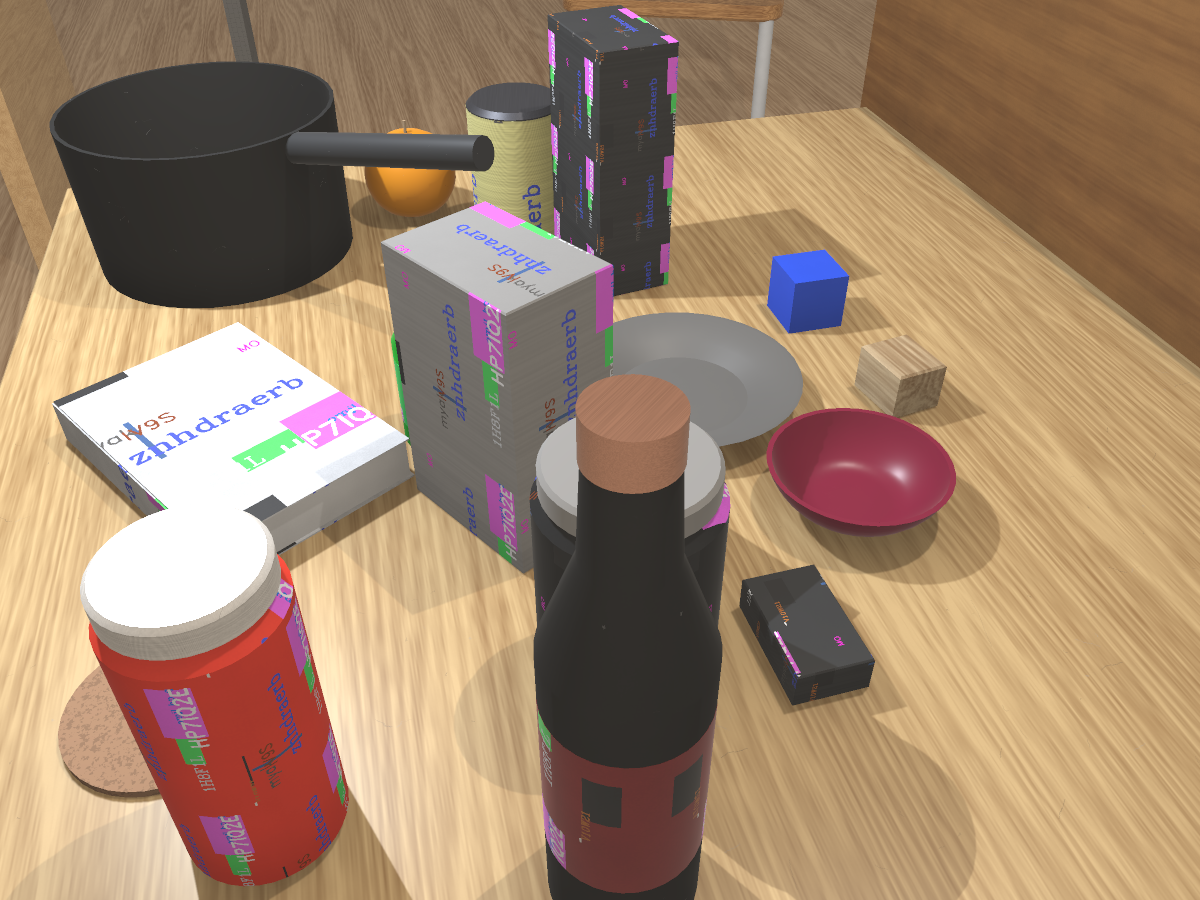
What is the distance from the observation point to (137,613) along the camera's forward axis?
1.047 feet

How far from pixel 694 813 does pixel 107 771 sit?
0.860 feet

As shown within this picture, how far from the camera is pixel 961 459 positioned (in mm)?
616

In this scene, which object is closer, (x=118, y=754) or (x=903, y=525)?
(x=118, y=754)

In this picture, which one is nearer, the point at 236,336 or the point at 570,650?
the point at 570,650

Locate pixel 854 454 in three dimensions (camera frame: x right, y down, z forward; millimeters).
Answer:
(150, 3, 606)

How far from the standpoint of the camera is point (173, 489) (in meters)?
0.553

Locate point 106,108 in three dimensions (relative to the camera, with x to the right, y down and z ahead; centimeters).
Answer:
(-38.5, -26.7, 80.2)

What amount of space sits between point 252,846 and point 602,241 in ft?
1.566

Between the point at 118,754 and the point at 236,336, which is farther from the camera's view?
the point at 236,336

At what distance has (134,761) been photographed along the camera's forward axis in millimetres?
448

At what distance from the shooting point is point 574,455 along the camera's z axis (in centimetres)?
41.5

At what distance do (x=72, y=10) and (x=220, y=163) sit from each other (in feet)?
11.589

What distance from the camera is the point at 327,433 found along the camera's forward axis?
1.941 feet

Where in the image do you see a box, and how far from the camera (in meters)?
[493,359], 0.466 meters

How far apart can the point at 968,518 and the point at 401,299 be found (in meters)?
0.331

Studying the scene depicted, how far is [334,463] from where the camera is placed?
570mm

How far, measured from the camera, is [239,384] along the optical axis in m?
0.630
